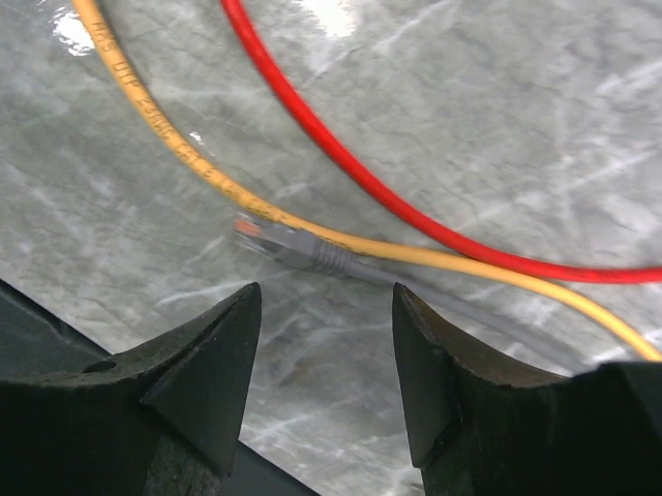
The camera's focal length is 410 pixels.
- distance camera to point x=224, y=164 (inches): 5.5
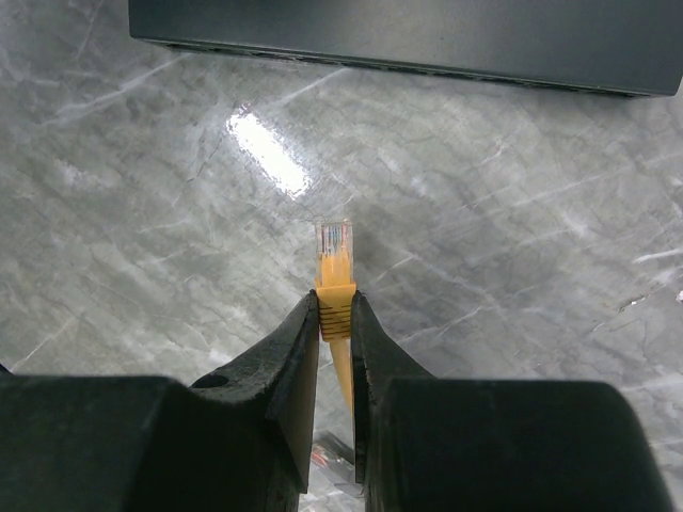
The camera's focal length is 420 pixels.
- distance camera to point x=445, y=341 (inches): 6.7
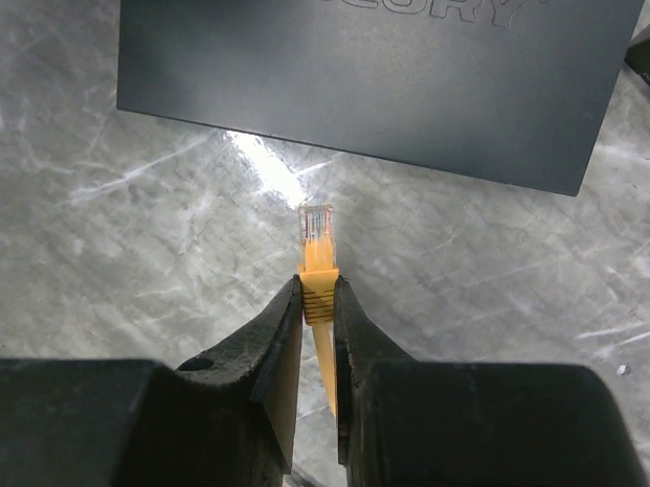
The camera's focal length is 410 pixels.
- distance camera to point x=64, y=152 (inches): 7.2
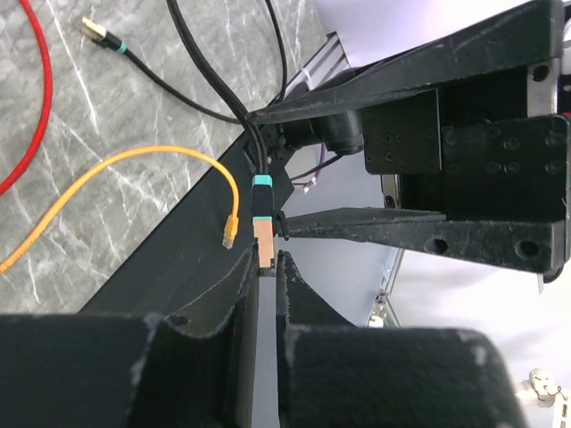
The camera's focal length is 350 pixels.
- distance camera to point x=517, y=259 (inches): 5.4
